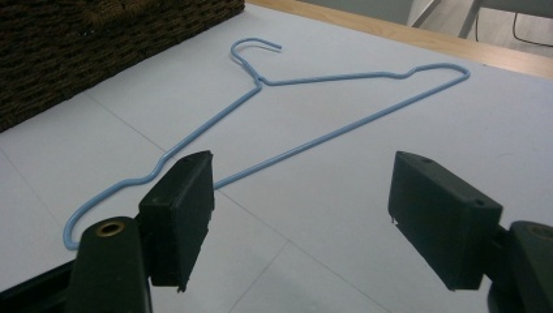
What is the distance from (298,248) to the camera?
18.2 centimetres

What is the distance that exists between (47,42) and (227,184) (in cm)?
23.5

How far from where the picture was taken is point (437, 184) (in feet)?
0.258

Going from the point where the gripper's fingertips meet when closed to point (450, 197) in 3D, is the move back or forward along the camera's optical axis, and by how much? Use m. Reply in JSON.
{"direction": "back", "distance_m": 0.039}

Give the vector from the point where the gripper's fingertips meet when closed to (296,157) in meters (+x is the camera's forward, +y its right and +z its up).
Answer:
(0.123, 0.008, 0.006)

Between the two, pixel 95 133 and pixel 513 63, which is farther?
pixel 513 63

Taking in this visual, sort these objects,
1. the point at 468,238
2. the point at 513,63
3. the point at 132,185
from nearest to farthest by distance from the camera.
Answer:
the point at 468,238 → the point at 132,185 → the point at 513,63

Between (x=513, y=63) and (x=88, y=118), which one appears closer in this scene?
(x=88, y=118)

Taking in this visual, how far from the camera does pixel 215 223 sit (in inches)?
7.79

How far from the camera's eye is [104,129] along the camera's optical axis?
0.892ft

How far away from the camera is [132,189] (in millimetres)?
222

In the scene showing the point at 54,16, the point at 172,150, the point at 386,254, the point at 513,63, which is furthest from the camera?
the point at 513,63

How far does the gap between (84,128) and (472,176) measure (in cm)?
34.4

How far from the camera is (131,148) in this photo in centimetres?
25.3

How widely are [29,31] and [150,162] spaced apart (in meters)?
0.172

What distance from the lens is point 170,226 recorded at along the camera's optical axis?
69mm

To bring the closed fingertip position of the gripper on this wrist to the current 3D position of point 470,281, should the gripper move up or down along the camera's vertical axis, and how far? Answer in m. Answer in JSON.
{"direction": "down", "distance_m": 0.025}

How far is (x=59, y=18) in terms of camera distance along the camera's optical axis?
27.1 cm

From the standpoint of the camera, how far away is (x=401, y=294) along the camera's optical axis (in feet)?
0.526

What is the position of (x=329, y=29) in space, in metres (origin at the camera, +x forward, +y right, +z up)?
(0.393, 0.074, 0.176)

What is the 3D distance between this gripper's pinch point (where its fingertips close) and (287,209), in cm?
9.6

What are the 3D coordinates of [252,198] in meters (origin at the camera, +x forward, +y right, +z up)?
(0.210, -0.017, -0.032)

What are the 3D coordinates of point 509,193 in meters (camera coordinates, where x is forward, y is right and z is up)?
(0.200, 0.166, -0.027)

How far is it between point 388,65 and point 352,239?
22.3cm

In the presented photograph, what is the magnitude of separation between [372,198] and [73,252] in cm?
20.8

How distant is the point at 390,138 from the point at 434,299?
5.09 inches
